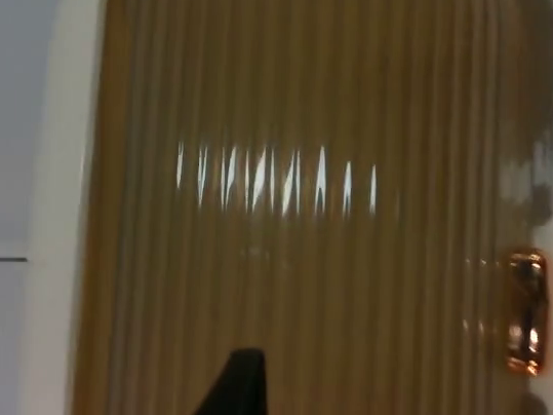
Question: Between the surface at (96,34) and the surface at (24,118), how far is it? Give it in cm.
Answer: 28.2 centimeters.

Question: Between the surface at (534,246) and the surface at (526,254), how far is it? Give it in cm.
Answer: 0.4 centimeters.

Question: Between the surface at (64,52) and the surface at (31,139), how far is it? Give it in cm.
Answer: 28.0 centimeters.

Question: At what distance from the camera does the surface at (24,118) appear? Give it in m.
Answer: 0.481 meters.

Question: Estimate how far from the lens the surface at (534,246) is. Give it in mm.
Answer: 227 millimeters.

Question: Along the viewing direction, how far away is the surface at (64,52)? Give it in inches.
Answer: 9.0 inches.

